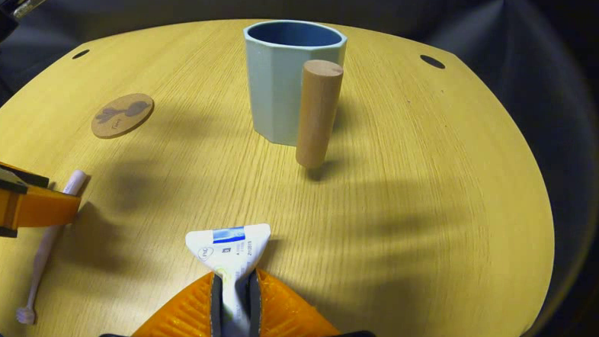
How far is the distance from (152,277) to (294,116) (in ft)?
0.564

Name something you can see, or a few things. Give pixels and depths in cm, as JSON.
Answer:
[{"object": "toothbrush", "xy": [51, 239], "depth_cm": 11.7}]

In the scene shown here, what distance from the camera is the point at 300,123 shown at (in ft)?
0.503

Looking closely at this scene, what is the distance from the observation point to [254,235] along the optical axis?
0.446 feet

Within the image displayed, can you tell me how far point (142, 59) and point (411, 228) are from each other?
46.8 cm

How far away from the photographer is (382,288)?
14.3 centimetres

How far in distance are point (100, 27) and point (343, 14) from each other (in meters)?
0.659

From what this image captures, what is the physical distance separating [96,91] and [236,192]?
31.1 centimetres

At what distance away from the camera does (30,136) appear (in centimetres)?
19.0

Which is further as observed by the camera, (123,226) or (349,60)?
(349,60)

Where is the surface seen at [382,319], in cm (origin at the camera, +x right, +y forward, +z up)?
(6.4, 12.9, -11.0)

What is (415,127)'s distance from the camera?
25.0cm

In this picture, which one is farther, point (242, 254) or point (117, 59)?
point (117, 59)

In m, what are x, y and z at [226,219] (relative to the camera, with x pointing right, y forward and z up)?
(-0.050, 0.163, -0.042)

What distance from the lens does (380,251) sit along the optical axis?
160 millimetres

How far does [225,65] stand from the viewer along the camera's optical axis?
0.302 metres

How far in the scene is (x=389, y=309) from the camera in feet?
0.437

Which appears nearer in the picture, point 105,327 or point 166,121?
point 105,327
